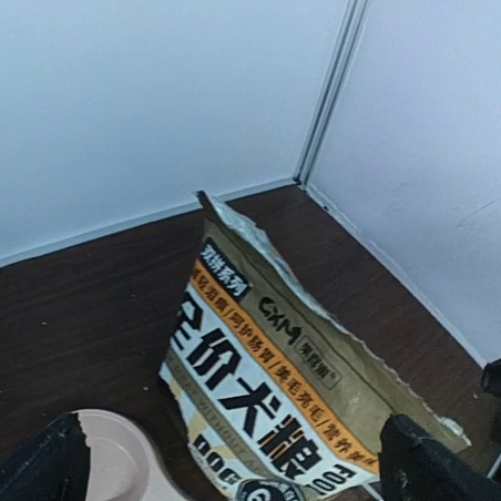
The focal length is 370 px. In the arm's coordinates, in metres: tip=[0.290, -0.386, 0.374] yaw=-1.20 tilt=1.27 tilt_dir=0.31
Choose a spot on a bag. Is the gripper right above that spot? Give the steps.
Bag: pixel (285, 399)
Where the gripper would land: below the picture
Error right in the picture ≈ 0.063 m
Error up in the picture ≈ 0.076 m
Picture right, in the arm's axes = (cos(yaw), sin(yaw)) = (cos(-1.20), sin(-1.20)) = (0.362, -0.932)
Picture up, in the arm's axes = (-sin(yaw), cos(yaw)) = (0.932, 0.362)
Move = error right × picture right + error up × picture up = 0.063 × (0.362, -0.932) + 0.076 × (0.932, 0.362) = (0.094, -0.031) m
Target = tip + move = (0.290, -0.386) + (0.094, -0.031) = (0.384, -0.417) m
Distance to move = √(0.094² + (-0.031)²) = 0.099 m
Lined up (within 0.02 m)? 0.099 ≥ 0.02, so no
